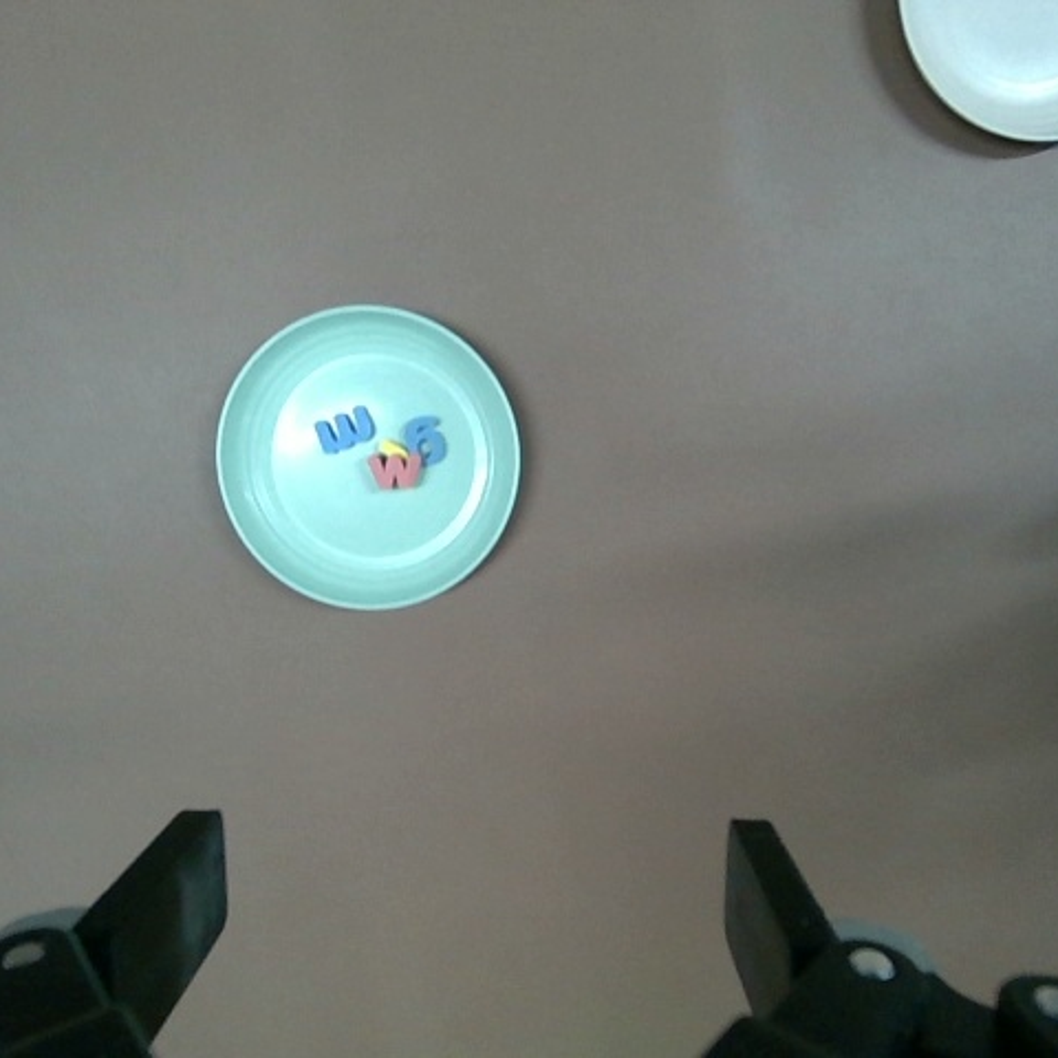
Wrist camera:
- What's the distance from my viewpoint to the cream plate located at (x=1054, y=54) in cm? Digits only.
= 55.7
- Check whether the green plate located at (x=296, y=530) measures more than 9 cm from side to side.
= yes
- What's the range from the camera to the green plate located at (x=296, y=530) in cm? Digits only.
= 58.4
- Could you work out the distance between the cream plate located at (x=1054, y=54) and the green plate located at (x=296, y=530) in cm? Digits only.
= 59.4
